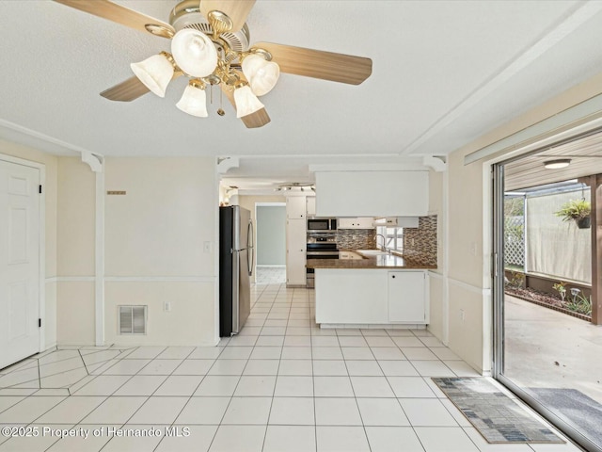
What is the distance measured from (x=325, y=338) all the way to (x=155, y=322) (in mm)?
2054

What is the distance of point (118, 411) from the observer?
7.44 feet

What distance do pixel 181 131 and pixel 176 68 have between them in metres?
1.62

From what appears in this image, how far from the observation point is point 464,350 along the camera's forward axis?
311cm

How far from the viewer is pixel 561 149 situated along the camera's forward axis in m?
2.18

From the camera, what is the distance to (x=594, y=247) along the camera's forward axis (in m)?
2.04

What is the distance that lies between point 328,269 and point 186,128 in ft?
8.12

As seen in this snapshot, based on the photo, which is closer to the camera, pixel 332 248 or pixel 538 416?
pixel 538 416

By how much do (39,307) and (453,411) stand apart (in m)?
4.23

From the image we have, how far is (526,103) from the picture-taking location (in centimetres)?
207

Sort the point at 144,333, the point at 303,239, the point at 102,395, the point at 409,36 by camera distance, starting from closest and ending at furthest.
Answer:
the point at 409,36, the point at 102,395, the point at 144,333, the point at 303,239

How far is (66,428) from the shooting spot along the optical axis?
2.09 meters

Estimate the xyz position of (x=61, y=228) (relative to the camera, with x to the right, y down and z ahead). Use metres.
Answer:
(-2.82, 0.03, 3.57)

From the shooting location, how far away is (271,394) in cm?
248

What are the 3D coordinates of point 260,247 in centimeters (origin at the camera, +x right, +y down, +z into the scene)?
(-139, 72, 1029)

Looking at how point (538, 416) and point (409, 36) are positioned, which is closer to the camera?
point (409, 36)

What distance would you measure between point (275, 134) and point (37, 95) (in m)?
1.69

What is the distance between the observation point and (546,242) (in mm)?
2475

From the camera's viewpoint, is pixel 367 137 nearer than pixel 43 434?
No

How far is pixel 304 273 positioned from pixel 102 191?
4362 mm

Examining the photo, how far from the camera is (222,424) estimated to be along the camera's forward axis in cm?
212

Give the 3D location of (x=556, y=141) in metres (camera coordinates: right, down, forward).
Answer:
(1.73, -0.57, 2.05)

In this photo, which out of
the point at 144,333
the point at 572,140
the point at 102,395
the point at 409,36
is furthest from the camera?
the point at 144,333
